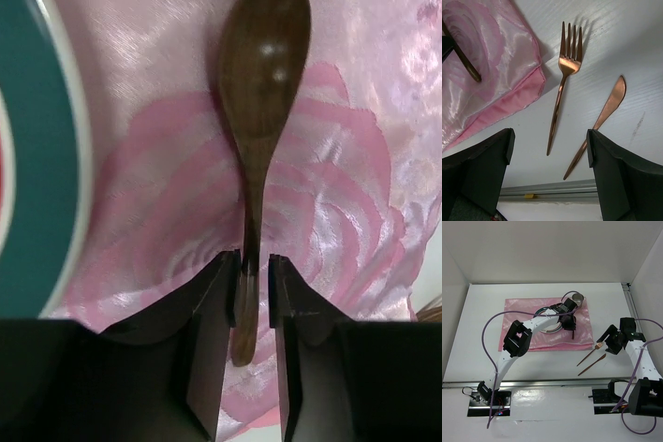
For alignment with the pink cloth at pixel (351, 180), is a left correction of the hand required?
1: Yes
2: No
2
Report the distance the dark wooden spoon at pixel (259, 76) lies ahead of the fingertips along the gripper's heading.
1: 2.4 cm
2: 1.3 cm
1
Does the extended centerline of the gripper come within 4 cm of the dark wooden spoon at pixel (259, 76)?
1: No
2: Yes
1
